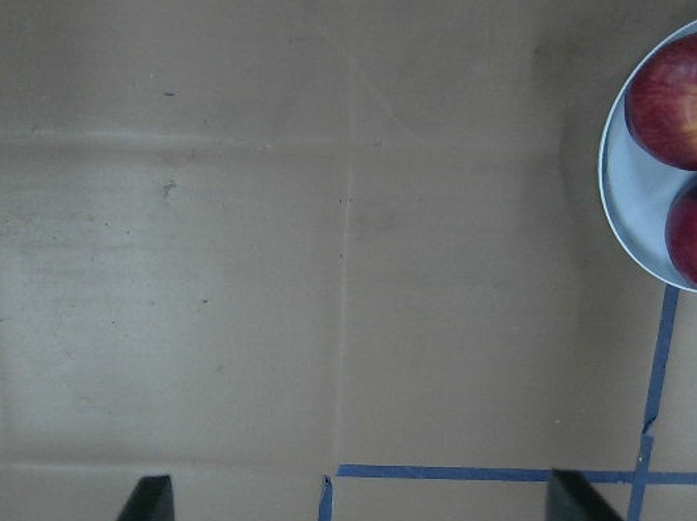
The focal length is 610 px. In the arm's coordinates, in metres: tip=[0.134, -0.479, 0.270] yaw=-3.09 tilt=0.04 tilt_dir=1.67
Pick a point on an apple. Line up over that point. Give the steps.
Apple: pixel (679, 92)
Where the gripper would land: (328, 291)
Offset right in the image ≈ 0.194 m
Offset up in the image ≈ 0.122 m
Image right, in the arm's axes = (cos(yaw), sin(yaw)) = (cos(-3.09), sin(-3.09)) = (-0.999, -0.052)
Image up, in the arm's axes = (-sin(yaw), cos(yaw)) = (0.052, -0.999)
Move = offset right × image right + offset up × image up = 0.194 × (-0.999, -0.052) + 0.122 × (0.052, -0.999) = (-0.187, -0.132) m
Goal = tip + move = (0.134, -0.479) + (-0.187, -0.132) = (-0.053, -0.611) m
Length of the move = √((-0.187)² + (-0.132)²) = 0.229 m
Lined up to begin with (within 0.02 m)? 0.229 ≥ 0.02, so no
